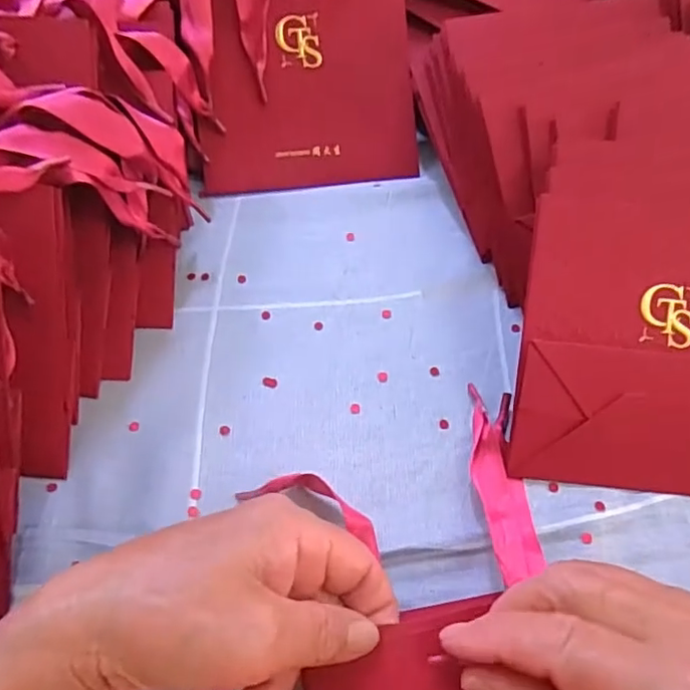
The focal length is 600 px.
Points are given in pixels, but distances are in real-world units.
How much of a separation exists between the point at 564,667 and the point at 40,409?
0.25m

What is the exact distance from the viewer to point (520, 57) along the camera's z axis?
1.237 feet

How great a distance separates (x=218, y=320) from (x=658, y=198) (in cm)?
24.6

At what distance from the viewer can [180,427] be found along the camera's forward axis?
0.31 metres

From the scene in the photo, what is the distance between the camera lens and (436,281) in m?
0.36

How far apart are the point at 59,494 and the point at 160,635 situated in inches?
5.86

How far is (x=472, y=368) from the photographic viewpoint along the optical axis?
0.33 meters

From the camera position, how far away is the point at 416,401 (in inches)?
12.60

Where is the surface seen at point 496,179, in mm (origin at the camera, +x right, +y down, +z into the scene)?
(85, -92, 344)

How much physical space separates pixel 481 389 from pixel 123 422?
19.1 centimetres

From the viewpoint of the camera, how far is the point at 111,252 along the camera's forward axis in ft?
1.07

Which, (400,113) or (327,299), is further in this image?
(400,113)

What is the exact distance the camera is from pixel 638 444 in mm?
287

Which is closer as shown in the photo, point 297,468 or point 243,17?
point 297,468

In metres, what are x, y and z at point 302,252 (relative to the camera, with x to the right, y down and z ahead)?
(-0.026, -0.056, 0.377)

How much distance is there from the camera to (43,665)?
17.0 cm

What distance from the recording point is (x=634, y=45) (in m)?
0.38

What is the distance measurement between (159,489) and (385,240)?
0.660 feet

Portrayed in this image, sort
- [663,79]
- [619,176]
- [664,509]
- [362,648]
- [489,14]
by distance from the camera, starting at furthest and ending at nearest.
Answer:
[489,14] → [663,79] → [619,176] → [664,509] → [362,648]

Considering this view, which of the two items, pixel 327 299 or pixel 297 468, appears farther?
pixel 327 299

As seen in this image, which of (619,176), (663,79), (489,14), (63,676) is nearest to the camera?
(63,676)

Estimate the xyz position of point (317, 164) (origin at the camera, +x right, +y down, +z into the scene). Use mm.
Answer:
(-18, -118, 406)

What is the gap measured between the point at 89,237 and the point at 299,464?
0.16 metres
